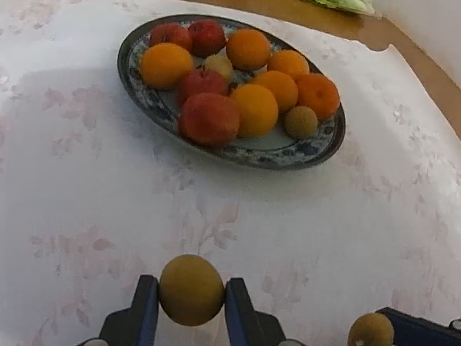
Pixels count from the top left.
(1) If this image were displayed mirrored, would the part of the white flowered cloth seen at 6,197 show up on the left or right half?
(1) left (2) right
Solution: 2
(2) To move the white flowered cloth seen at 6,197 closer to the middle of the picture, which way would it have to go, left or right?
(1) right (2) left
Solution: 1
